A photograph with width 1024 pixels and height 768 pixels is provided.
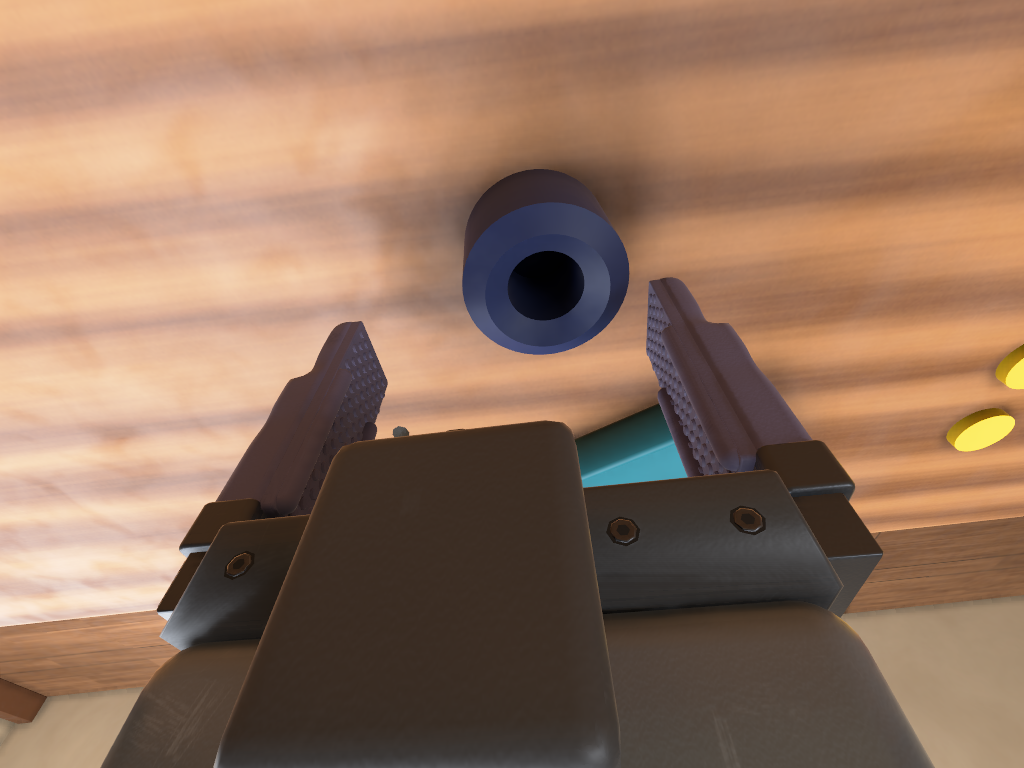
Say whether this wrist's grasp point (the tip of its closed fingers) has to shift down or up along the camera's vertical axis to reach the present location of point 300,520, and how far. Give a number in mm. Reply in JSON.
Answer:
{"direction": "down", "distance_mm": 40}

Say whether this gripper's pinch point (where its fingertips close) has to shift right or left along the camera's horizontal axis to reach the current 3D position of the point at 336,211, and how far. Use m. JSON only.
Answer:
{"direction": "left", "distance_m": 0.063}

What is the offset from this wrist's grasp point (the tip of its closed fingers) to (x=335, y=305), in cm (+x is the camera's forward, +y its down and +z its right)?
(3.3, -1.6, -7.3)

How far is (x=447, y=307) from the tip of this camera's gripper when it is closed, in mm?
48

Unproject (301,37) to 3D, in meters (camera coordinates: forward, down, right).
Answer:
(0.133, -0.102, -0.062)

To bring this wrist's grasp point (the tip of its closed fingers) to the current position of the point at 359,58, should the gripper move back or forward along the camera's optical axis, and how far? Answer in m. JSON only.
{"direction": "back", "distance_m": 0.020}

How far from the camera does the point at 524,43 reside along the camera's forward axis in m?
0.14

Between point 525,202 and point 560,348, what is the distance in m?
0.05

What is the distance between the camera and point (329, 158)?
154 mm

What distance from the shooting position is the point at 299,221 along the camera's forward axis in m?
0.17

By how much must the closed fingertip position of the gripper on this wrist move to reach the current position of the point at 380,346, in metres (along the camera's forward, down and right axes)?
(0.048, 0.000, -0.058)

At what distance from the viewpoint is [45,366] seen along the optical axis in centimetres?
20.2

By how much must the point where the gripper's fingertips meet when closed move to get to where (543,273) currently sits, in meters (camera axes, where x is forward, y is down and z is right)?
(0.026, -0.028, 0.014)

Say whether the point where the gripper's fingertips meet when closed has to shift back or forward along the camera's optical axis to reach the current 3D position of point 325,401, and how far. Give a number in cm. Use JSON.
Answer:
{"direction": "back", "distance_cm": 3.6}

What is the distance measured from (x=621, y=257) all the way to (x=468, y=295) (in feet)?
0.17

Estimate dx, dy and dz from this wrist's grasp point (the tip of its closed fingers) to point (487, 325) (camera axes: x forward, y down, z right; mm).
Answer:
(-1, -3, -7)

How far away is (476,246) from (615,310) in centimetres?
5.3

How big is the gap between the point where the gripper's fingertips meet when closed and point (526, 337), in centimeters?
0.7

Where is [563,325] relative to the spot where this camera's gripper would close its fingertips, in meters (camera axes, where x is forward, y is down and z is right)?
(0.003, -0.004, 0.020)

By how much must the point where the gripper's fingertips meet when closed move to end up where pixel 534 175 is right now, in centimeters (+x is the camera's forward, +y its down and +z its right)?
(-0.2, -5.5, 0.9)
